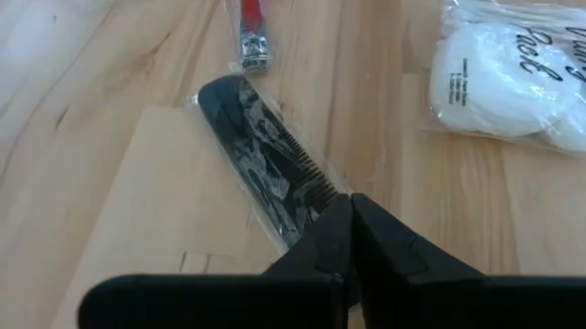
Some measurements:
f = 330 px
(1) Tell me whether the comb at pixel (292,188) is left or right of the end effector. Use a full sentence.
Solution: To line up with the comb at pixel (292,188), the gripper must shift left.
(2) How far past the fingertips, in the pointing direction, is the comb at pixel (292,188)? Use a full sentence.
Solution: In the pointing direction, the distance still to close between the jaws and the comb at pixel (292,188) is 2.7 centimeters.
